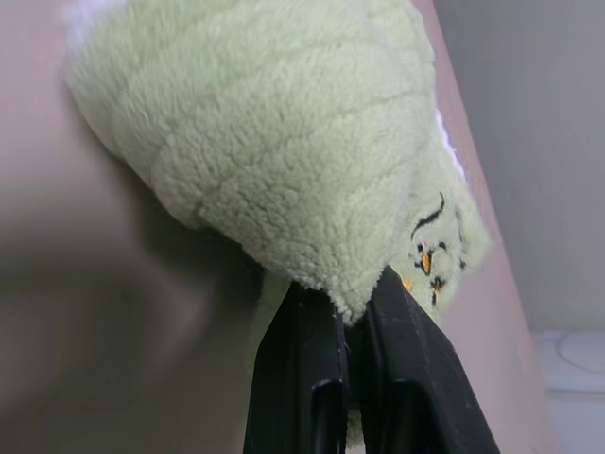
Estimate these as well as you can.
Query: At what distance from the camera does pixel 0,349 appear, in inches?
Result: around 2.5 in
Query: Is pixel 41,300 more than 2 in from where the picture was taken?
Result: yes
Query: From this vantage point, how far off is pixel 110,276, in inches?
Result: around 3.2 in
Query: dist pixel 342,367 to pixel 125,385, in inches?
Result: around 2.0 in
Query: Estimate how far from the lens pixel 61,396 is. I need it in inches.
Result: around 2.8 in
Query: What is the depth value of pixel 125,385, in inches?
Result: around 3.2 in
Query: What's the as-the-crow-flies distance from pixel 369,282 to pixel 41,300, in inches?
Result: around 2.5 in
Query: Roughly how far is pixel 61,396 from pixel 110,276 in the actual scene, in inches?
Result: around 1.0 in
